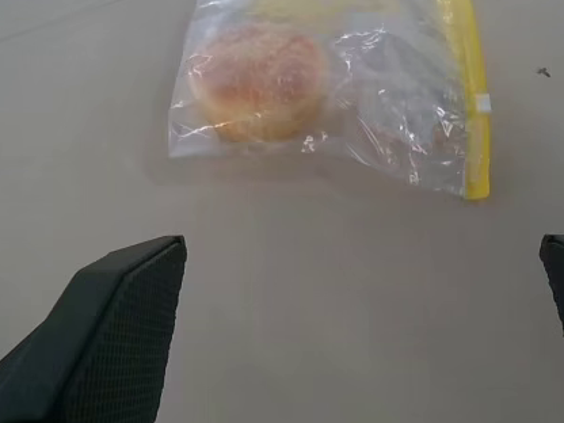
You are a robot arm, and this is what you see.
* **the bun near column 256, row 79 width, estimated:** 56 millimeters
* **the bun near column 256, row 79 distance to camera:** 216 millimeters
